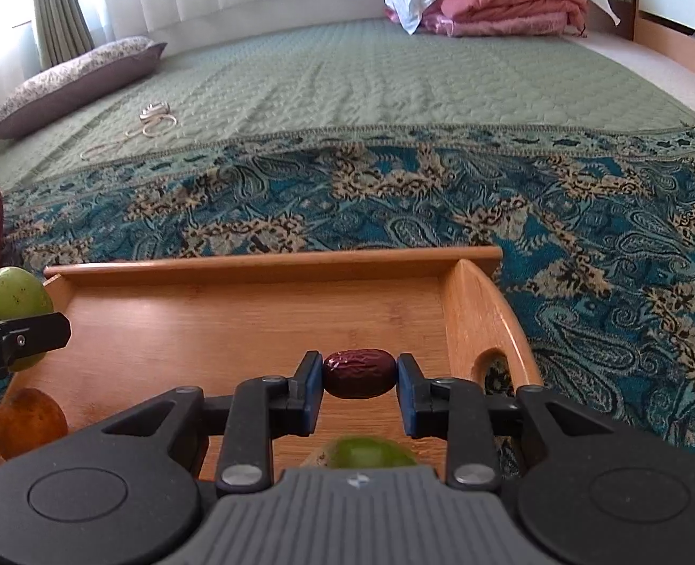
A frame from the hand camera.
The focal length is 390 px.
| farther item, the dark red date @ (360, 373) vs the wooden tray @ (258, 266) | the wooden tray |
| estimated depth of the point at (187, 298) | 273 mm |
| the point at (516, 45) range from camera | 821 mm |
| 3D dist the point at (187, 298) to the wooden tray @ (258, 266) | 60 mm |
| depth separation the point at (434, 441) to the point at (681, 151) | 195 mm |
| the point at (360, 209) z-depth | 340 mm |
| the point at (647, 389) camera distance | 181 mm |
